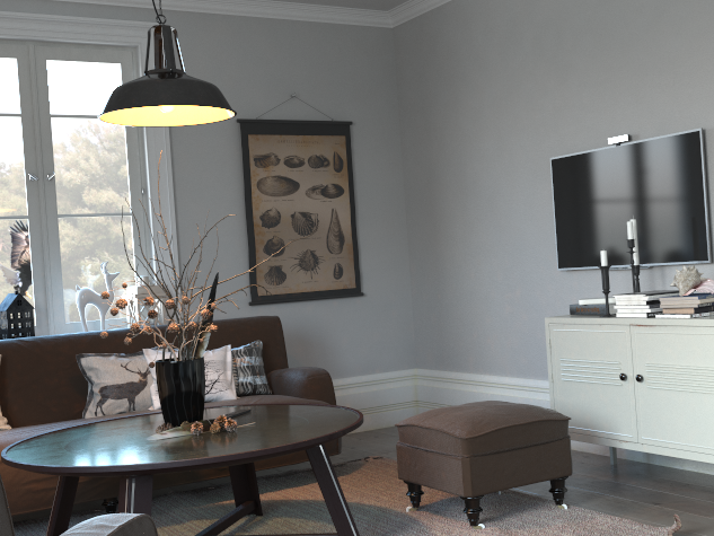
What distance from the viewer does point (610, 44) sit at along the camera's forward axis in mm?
4921

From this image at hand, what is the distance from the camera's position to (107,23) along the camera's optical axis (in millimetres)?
5798

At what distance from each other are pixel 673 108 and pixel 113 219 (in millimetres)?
3174

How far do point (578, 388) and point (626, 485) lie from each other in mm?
479

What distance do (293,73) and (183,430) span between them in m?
3.25

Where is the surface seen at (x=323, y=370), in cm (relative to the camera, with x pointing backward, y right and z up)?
(-518, -17, -53)

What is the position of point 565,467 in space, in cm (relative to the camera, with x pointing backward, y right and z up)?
(-399, 84, -81)

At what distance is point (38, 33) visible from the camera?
564 cm

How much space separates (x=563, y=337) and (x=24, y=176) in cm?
308

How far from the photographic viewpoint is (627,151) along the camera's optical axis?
481 cm

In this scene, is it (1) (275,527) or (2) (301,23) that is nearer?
(1) (275,527)

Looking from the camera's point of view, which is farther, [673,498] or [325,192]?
[325,192]

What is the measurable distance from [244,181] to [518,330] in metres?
1.89

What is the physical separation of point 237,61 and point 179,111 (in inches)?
89.6

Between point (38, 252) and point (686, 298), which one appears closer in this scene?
point (686, 298)

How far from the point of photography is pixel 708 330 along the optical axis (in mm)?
3812

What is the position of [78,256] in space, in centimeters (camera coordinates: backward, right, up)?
(-576, -156, 6)

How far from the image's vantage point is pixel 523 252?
18.5ft

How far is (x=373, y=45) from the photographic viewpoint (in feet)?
21.9

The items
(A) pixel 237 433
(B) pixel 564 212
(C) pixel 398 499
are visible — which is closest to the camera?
(A) pixel 237 433

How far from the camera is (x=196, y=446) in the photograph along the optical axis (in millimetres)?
3429

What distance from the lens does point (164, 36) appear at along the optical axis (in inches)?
148

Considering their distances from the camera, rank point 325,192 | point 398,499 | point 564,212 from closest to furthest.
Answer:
point 398,499 < point 564,212 < point 325,192
